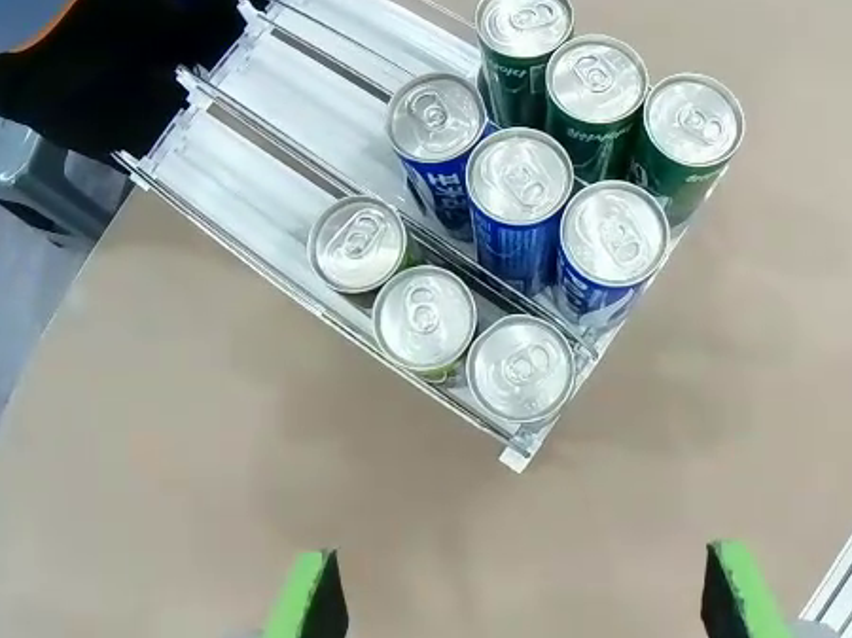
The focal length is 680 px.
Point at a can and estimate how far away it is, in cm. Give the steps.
Pixel: (595, 74)
Edges: (548, 107), (639, 110)
Size in the image = sqrt((639 - 548)**2 + (110 - 107)**2) = 91 px
True size ~ 4.5 cm
Depth = focal length * true size / size in the image = 680 * 4.5 / 91 = 33.6 cm
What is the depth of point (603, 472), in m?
0.442
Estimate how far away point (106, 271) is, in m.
0.468
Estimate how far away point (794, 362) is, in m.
0.448
